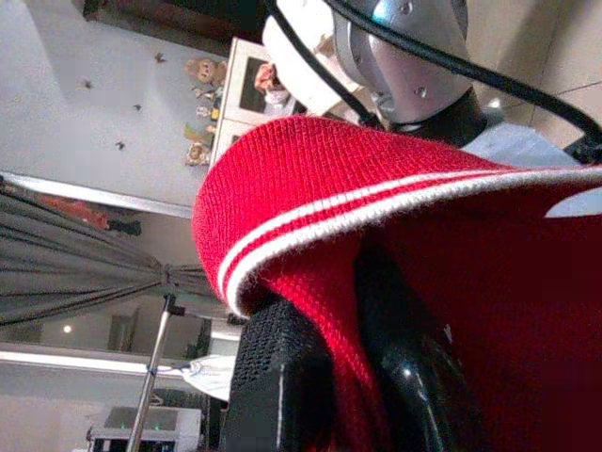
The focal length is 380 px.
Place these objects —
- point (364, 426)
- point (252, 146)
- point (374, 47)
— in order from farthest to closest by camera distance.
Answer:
point (374, 47), point (252, 146), point (364, 426)

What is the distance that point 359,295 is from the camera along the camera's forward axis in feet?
0.215

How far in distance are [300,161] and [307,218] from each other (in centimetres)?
1.7

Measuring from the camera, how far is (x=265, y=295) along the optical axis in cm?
6.7

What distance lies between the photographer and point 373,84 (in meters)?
0.213

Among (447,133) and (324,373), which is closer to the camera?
(324,373)

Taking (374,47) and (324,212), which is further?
(374,47)

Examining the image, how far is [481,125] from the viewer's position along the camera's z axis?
223mm

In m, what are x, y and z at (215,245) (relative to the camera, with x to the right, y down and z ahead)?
(-0.017, 0.003, 0.074)

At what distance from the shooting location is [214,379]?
0.883 metres

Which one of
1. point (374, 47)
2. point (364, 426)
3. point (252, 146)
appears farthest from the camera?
point (374, 47)

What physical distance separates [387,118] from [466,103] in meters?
0.045

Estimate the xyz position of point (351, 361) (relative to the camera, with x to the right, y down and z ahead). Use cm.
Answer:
(0.7, 2.0, 5.7)

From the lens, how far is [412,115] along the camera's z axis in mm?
215

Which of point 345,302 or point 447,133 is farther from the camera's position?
point 447,133

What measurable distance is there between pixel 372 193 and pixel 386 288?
0.054ft

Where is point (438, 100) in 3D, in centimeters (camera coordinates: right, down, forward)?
(7.4, -7.0, 20.7)

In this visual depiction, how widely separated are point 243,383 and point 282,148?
44mm

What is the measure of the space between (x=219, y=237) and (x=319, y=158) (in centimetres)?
2.4

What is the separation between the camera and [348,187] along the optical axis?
0.064m

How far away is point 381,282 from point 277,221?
2.1 centimetres

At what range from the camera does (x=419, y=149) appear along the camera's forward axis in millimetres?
73

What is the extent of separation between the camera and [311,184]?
0.067m
